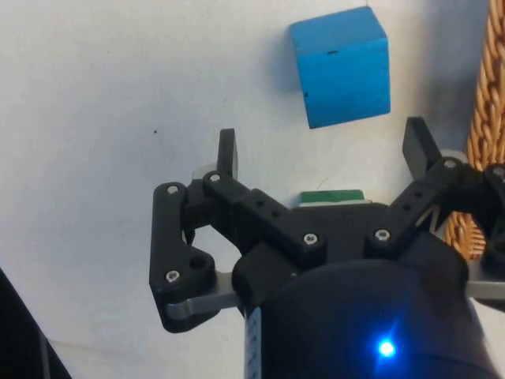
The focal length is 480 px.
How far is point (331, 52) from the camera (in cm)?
26.7
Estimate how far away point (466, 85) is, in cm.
33.5
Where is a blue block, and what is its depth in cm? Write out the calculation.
Location: (340, 68)
Opposite edges: (298, 76), (389, 57)
Apparent size = sqrt((389 - 298)^2 + (76 - 57)^2) = 93 px
Physical size: about 5.1 cm
Distance = focal length * physical size / apparent size = 480 * 5.1 / 93 = 26.3 cm
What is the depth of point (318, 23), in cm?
29.5
